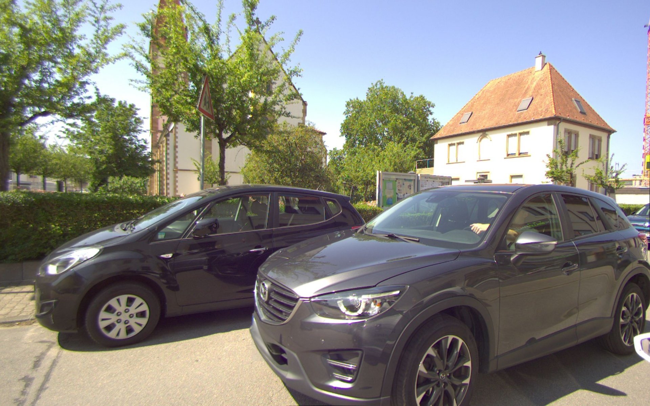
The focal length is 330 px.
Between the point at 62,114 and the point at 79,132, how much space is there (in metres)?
35.6

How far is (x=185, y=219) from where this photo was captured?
11.6 feet

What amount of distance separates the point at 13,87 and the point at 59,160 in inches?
888

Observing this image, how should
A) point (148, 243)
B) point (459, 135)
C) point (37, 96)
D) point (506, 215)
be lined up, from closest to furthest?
point (148, 243) < point (506, 215) < point (37, 96) < point (459, 135)

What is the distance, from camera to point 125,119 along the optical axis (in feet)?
116

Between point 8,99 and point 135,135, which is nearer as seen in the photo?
point 8,99

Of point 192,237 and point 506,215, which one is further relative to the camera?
point 506,215

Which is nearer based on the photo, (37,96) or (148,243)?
(148,243)

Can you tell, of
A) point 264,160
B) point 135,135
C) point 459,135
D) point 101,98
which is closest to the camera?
point 101,98

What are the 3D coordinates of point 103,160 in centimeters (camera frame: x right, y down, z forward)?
(-2590, -500, 3848)

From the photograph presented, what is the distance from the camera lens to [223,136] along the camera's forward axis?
7.54 metres

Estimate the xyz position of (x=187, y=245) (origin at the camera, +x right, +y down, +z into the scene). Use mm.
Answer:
(-1486, 411, 3534)

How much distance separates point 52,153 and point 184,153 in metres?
11.5

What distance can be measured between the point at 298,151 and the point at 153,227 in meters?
13.5

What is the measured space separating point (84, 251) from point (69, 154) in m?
31.6

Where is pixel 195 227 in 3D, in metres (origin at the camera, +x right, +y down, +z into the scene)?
(-1.39, 0.23, 3.51)

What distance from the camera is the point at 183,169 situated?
113ft

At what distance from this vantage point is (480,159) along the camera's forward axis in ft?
102

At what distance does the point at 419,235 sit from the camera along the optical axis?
313 centimetres

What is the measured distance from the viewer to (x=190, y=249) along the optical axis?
356 cm

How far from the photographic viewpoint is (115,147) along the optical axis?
3503cm

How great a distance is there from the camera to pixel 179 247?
3486mm

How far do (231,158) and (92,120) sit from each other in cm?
1459
